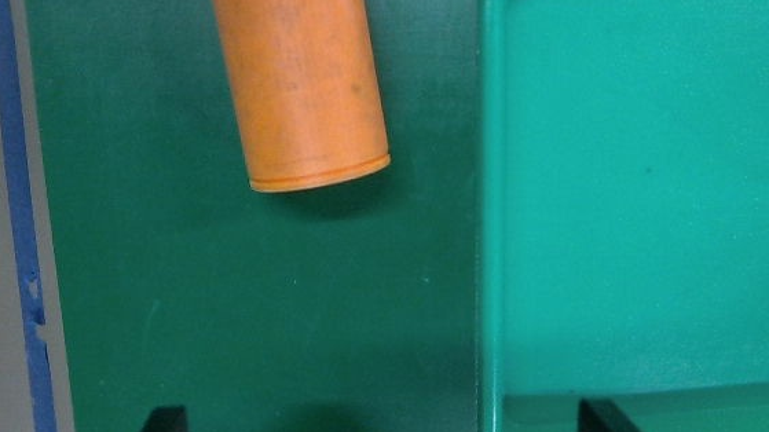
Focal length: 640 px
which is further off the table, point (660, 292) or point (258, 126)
Point (258, 126).

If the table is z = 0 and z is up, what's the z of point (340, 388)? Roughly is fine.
7 centimeters.

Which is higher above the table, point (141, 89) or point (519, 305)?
Point (141, 89).

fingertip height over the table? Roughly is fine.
14 centimeters.

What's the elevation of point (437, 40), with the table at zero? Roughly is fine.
7 centimeters.

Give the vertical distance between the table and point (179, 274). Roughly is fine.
7 centimeters.

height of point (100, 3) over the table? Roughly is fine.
7 centimeters.

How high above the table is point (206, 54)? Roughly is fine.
7 centimeters.

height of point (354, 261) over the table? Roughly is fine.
7 centimeters.

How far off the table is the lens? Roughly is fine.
29 centimeters.

